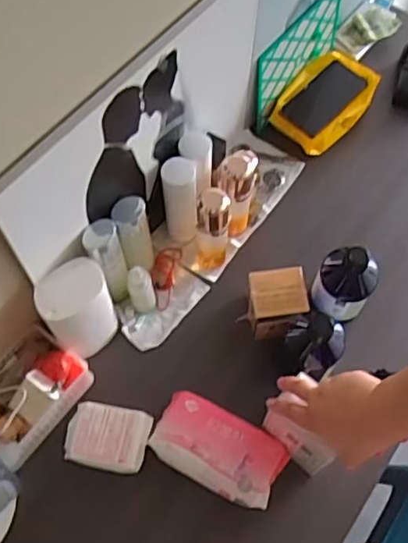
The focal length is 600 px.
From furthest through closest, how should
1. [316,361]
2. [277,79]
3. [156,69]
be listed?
[277,79] > [316,361] > [156,69]

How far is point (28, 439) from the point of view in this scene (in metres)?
0.779

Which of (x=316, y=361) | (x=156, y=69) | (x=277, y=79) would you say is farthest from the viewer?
(x=277, y=79)

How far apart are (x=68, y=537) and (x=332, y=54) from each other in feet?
2.809

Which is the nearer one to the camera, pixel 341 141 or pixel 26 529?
pixel 26 529

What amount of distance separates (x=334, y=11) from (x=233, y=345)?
0.591 m

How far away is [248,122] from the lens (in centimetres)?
101.6

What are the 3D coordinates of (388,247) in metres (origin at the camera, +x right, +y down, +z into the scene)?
(0.310, -0.040, 0.987)

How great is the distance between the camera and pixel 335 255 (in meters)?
0.817

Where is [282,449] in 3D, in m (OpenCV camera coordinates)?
(0.100, 0.226, 0.765)

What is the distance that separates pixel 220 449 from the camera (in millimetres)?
759

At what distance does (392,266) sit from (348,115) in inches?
10.36

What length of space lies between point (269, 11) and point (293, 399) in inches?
21.00

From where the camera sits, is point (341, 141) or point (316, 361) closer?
point (316, 361)

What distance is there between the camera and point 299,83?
3.344 feet

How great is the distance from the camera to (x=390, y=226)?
3.290ft

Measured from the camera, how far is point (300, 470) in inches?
31.22

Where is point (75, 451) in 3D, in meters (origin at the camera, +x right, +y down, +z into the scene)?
(-0.160, 0.225, 0.770)

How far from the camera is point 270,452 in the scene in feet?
2.498

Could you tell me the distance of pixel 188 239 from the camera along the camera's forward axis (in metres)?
0.929

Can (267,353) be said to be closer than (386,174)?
Yes

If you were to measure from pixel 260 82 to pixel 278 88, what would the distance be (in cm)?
5.8

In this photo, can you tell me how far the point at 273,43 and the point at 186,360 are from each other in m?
0.493
